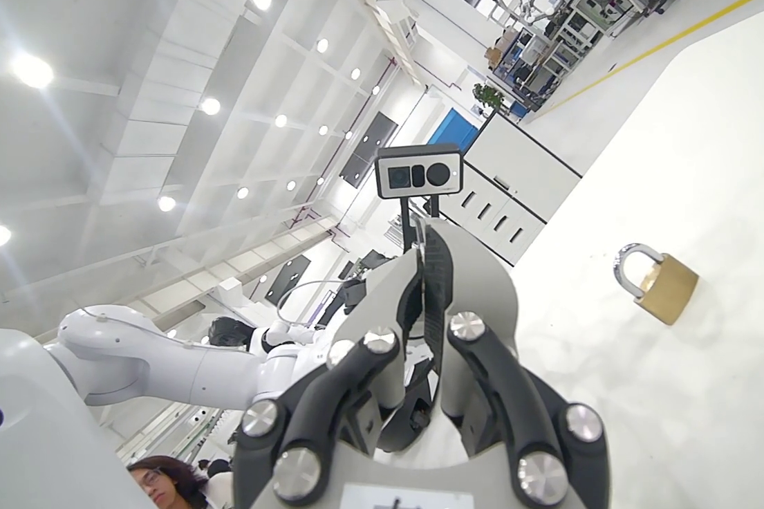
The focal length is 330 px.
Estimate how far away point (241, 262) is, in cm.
601.4
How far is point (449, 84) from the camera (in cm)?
645.7
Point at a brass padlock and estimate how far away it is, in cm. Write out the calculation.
Location: (664, 292)
Opposite edges: (635, 303), (669, 254)
Span in the image = √((669 - 635)² + (303 - 254)²) = 60 px
Physical span ≈ 4.3 cm
Depth = focal length × physical span / span in the image = 330 × 4.3 / 60 = 23.6 cm
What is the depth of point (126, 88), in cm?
308.3
